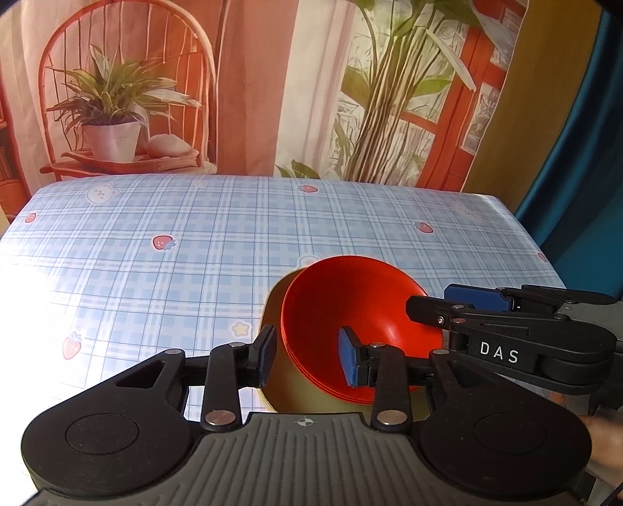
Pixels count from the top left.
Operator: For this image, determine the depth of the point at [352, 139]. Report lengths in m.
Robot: Roughly 0.466 m.
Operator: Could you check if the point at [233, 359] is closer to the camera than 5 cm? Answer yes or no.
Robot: no
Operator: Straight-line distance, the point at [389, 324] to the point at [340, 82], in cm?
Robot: It's about 37.3 cm.
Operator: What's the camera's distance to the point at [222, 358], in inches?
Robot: That's 3.5 in.
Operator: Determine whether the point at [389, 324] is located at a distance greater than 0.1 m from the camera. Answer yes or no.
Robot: yes
